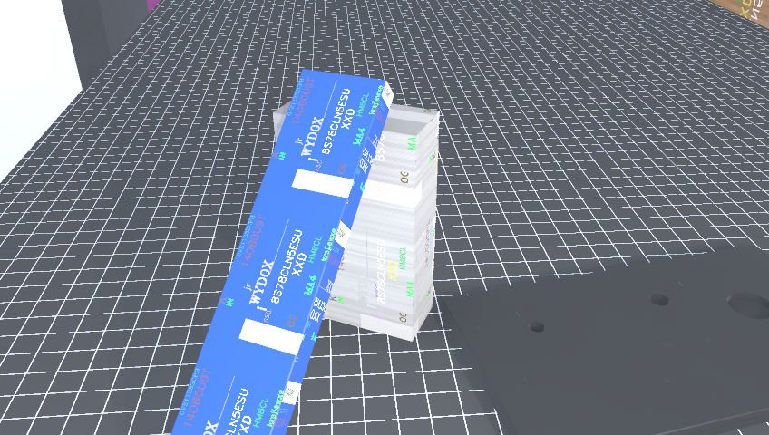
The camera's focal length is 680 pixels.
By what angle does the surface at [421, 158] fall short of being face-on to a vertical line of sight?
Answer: 90 degrees
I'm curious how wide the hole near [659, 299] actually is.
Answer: 1.1 centimeters
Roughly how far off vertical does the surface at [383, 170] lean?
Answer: 0 degrees
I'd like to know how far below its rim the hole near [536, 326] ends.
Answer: 0.5 centimeters
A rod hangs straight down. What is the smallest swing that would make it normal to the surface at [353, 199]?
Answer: 90 degrees
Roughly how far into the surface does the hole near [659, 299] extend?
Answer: 0.4 centimeters
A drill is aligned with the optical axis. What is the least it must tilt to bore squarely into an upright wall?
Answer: 30 degrees
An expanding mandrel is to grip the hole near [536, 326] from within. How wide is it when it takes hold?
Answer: 0.9 centimeters
